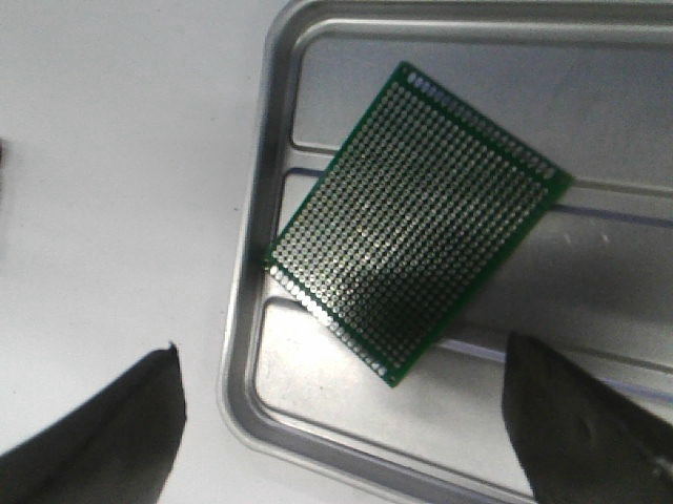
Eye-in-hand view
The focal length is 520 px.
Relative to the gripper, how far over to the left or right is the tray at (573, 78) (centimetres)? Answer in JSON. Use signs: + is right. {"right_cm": 6.2}
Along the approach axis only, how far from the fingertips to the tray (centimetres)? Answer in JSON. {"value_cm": 5.0}
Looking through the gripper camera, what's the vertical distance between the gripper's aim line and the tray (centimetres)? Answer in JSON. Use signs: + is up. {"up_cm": 6.2}
